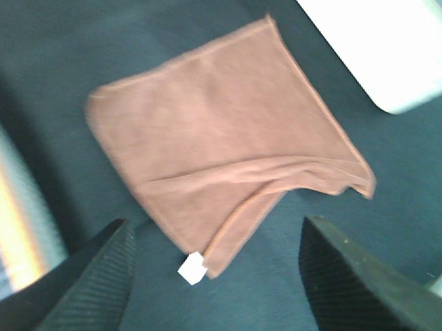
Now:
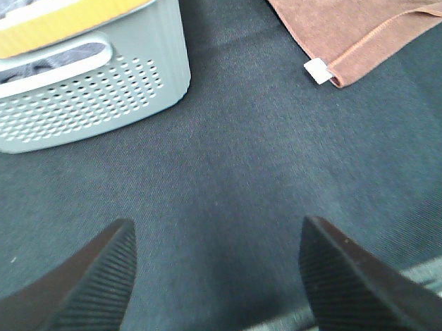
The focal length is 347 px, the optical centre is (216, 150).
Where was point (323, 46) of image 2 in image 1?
[194, 234]
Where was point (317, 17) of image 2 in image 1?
[187, 206]
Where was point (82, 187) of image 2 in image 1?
out of view
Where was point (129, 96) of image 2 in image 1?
out of view
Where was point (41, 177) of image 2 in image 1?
out of view
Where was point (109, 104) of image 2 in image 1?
out of view
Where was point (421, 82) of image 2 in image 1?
[269, 255]
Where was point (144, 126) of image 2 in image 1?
out of view
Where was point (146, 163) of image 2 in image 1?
out of view
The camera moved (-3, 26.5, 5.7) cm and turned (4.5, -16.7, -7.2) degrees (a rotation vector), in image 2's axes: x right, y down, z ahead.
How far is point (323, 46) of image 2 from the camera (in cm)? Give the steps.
In image 1: (194, 234)
Lens distortion: small
Without the rotation = (194, 234) rotated by (-4.5, 16.7, 7.2) degrees = (284, 269)
Parallax in y = 269 − 46 = 223 px
Pixels from centre = 269 − 150 = 119 px
Depth = (focal length × move down − pixels from centre × move ahead) ÷ parallax = (347 × 26.5 − 119 × 5.7) ÷ 223 = (9195.5 − 678.3) ÷ 223 = 8517.2 ÷ 223 = 38.2 cm
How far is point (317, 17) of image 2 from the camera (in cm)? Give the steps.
In image 1: (187, 206)
Lens distortion: small
Without the rotation = (187, 206) rotated by (-4.5, 16.7, 7.2) degrees = (281, 238)
Parallax in y = 238 − 17 = 221 px
Pixels from centre = 238 − 150 = 88 px
Depth = (focal length × move down − pixels from centre × move ahead) ÷ parallax = (347 × 26.5 − 88 × 5.7) ÷ 221 = (9195.5 − 501.6) ÷ 221 = 8693.9 ÷ 221 = 39.3 cm
